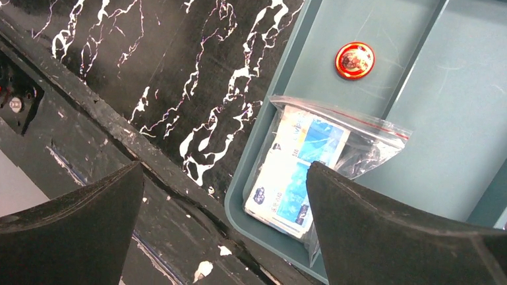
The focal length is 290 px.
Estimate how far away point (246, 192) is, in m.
0.229
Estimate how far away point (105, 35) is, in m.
0.298
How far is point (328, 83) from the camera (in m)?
0.213
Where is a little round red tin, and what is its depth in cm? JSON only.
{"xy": [354, 60], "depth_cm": 19.9}
